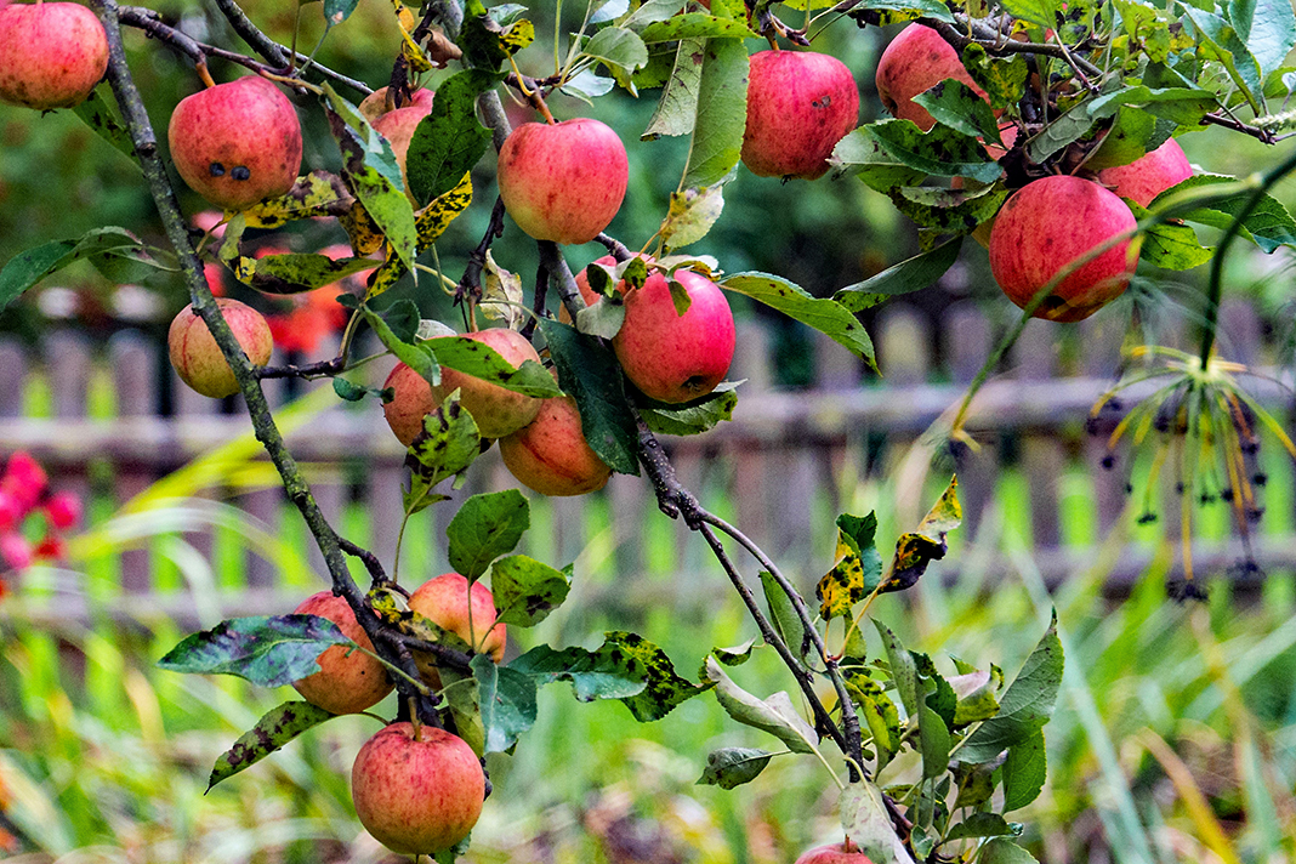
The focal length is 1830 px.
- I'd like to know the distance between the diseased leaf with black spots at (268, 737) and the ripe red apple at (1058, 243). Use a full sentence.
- The direct distance between the diseased leaf with black spots at (268, 737) and the ripe red apple at (1058, 243) works out to 0.427 m.
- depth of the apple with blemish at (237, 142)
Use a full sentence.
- From the viewpoint of this photo, the apple with blemish at (237, 142) is 0.857 m away.
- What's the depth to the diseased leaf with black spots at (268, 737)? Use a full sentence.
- Along the camera's viewing axis, the diseased leaf with black spots at (268, 737) is 0.862 m out.
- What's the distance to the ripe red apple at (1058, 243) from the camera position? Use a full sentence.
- The depth at the ripe red apple at (1058, 243) is 0.824 m.
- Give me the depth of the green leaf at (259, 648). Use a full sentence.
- In this image, the depth of the green leaf at (259, 648) is roughly 0.817 m.
